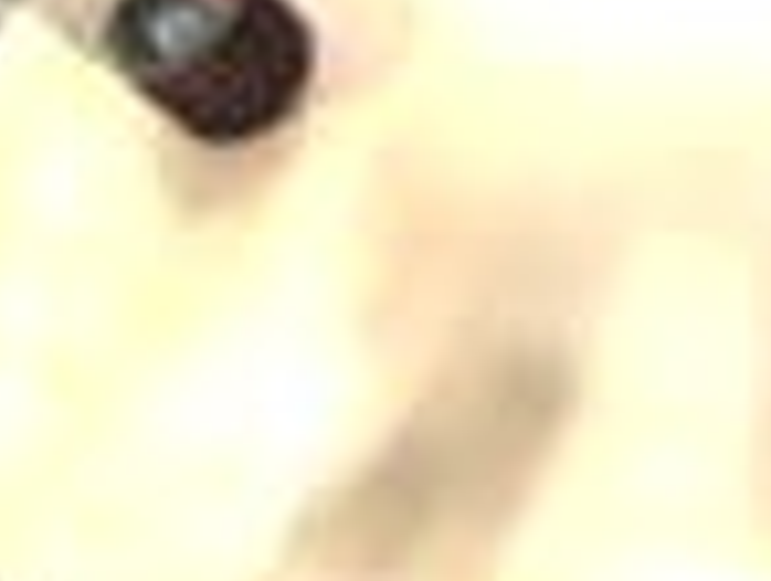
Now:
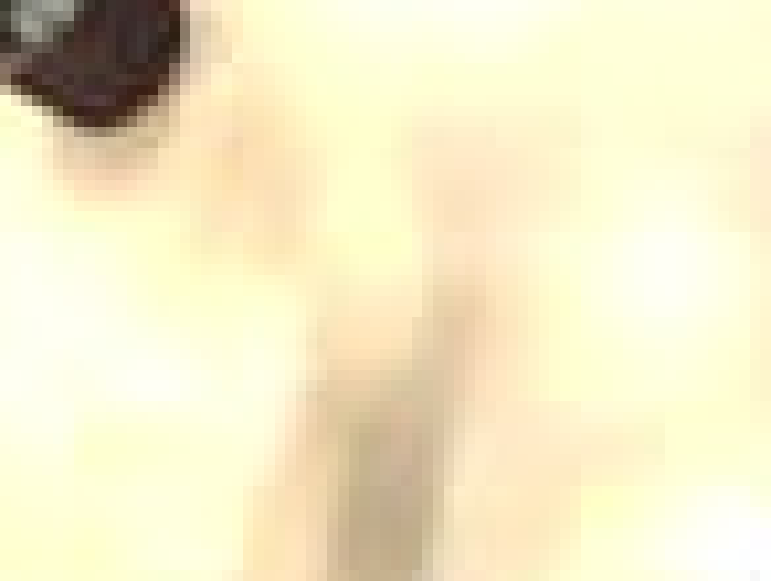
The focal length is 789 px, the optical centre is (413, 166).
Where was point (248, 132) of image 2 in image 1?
[353, 171]
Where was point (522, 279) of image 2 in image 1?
[592, 361]
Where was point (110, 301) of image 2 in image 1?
[197, 303]
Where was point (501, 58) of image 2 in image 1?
[605, 149]
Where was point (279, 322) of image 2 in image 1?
[359, 356]
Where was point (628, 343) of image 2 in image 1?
[679, 437]
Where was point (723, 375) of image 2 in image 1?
[759, 482]
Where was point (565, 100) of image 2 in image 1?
[658, 201]
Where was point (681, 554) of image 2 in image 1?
out of view
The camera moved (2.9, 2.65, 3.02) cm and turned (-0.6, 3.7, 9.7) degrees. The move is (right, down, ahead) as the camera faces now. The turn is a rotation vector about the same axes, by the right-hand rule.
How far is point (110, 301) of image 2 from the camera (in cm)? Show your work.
Match in image 1: (197, 303)
Lens distortion: too large to triangulate
Depth: about 46.0 cm
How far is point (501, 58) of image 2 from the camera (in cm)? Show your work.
Match in image 1: (605, 149)
Lens distortion: small
With the camera's turn undone = (605, 149) rotated by (0.6, -3.7, -9.7) degrees = (546, 114)
Disparity in y = 114 - 58 = 56 px
Pixels from centre = 114 - 166 = -52 px
Depth = (focal length * move down - pixels from centre * move ahead) / disparity = (789 * 2.65 - (-52) * 3.02) / 56 = (2090.85 - (-157.04)) / 56 = 2247.89 / 56 = 40.1 cm
